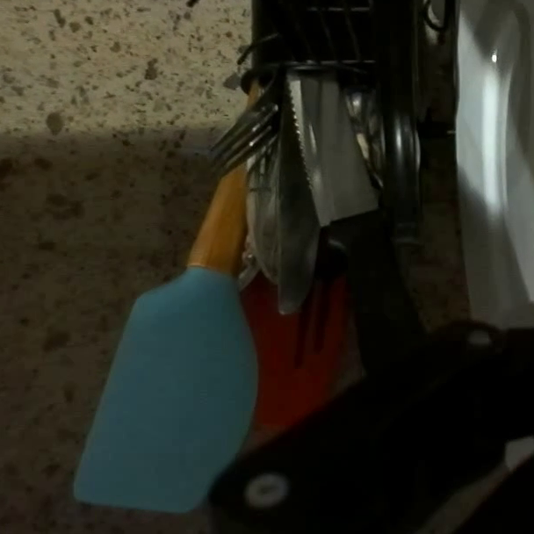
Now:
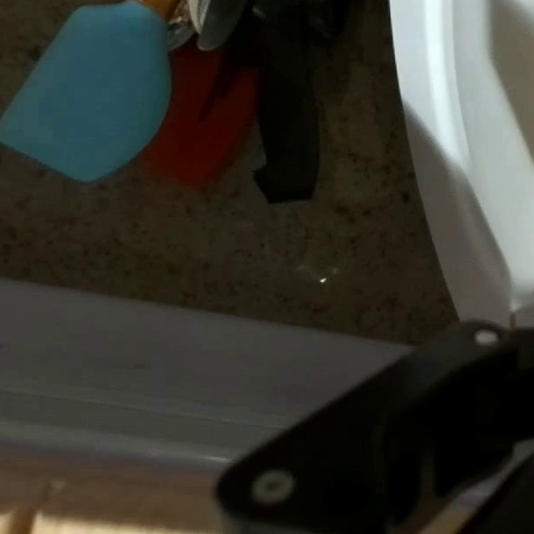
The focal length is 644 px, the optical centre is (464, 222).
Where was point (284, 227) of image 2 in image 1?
hidden
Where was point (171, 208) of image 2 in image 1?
hidden
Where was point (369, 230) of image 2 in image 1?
hidden
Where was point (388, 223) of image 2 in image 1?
hidden
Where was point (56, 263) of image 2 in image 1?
out of view
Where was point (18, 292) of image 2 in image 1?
out of view
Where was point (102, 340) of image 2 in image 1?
out of view
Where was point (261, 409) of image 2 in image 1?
out of view
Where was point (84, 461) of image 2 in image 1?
out of view
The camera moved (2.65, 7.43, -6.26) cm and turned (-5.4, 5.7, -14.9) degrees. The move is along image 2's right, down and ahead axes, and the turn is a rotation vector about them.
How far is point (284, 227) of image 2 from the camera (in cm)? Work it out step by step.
Same point in image 1: hidden, so can't triangulate
Estimated depth ≈ 44.3 cm
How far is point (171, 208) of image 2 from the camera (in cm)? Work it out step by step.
Same point in image 1: hidden, so can't triangulate
Estimated depth ≈ 43.0 cm
